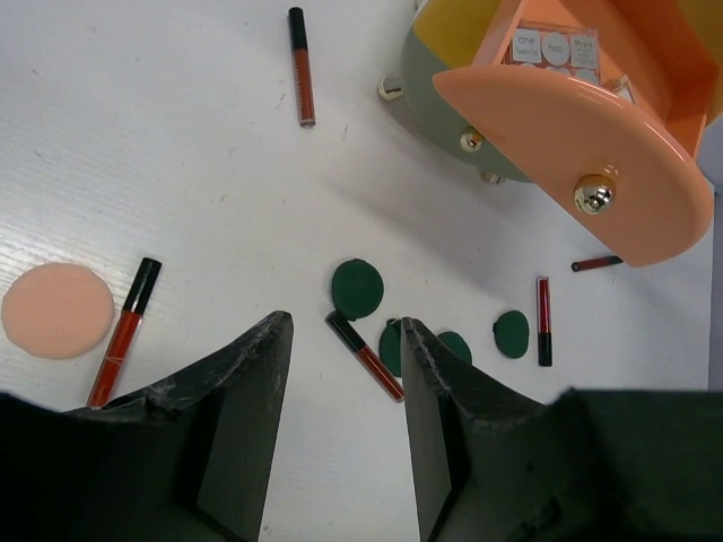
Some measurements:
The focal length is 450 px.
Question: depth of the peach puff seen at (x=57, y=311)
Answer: 27.3 cm

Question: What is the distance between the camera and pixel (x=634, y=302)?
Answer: 63.1 cm

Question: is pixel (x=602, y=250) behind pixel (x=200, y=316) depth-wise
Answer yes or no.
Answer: yes

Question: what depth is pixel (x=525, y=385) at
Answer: 49.3 cm

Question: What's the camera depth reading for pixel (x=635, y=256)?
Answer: 30.9 cm

